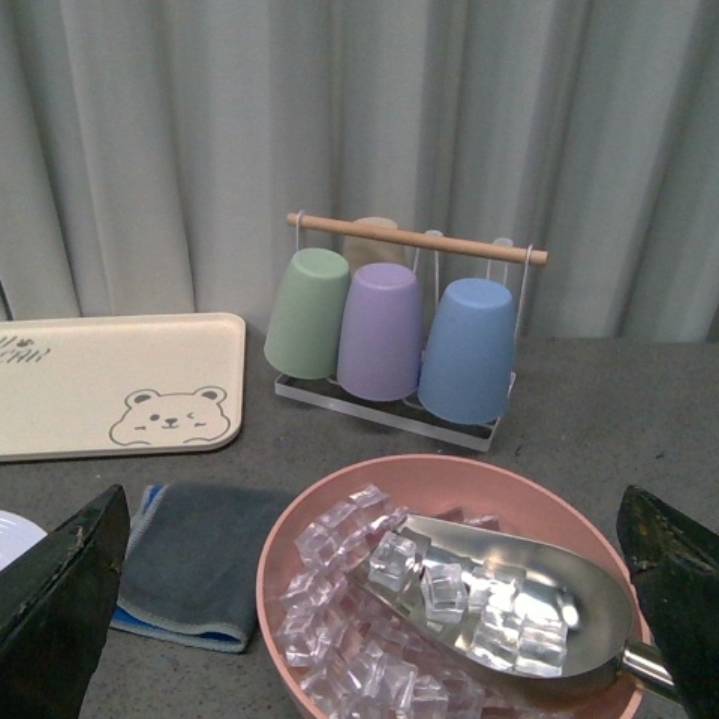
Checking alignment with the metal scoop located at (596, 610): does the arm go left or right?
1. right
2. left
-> 1.
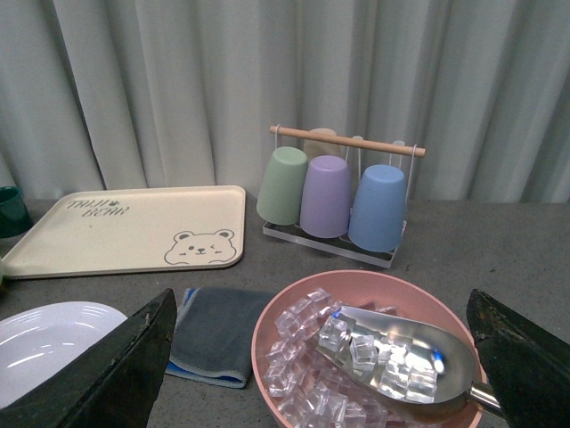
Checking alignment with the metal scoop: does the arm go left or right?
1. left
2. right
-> 2.
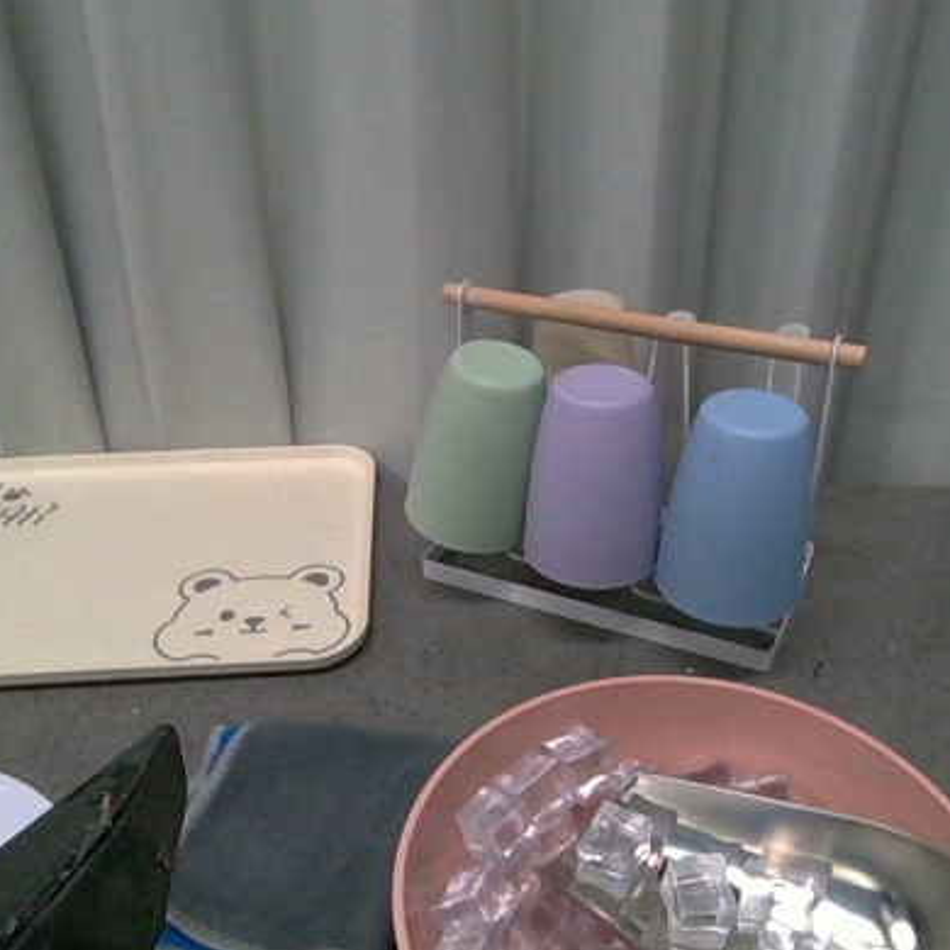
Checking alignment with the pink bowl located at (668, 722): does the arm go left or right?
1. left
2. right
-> 2.
